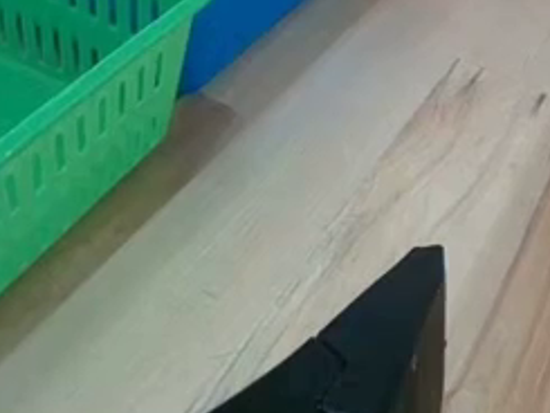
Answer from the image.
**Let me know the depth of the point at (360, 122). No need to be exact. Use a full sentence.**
The point at (360, 122) lies at roughly 0.25 metres from the camera.

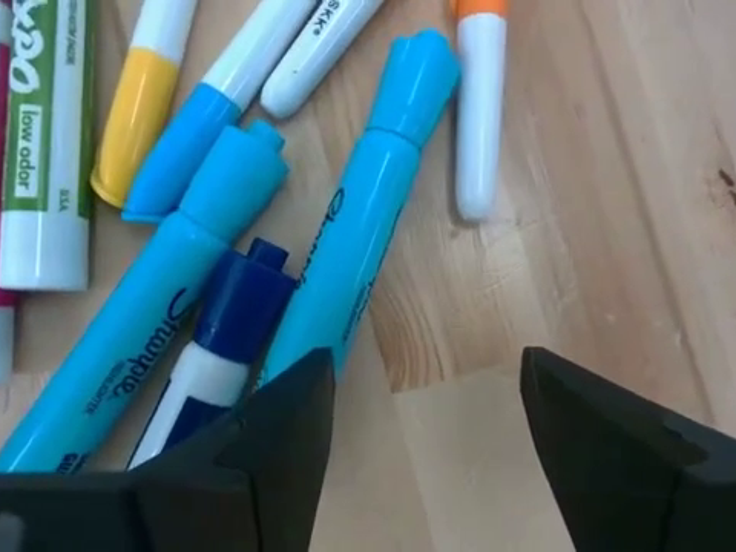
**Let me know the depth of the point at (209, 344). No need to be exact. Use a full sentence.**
The point at (209, 344) lies at roughly 0.12 metres from the camera.

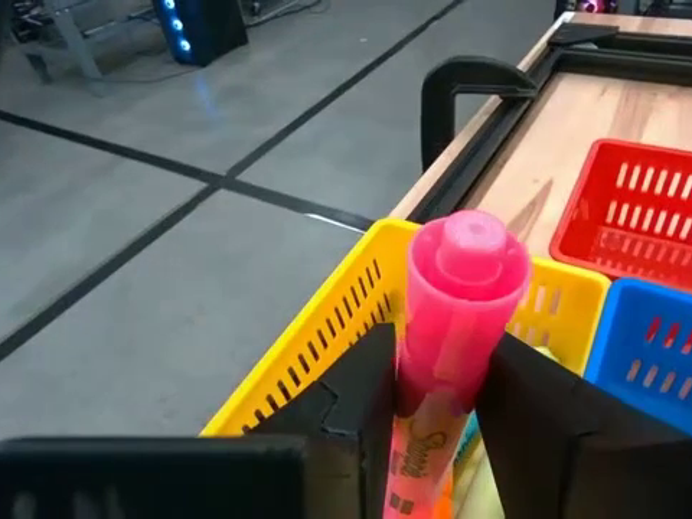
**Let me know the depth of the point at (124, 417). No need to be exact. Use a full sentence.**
The point at (124, 417) lies at roughly 1.24 metres from the camera.

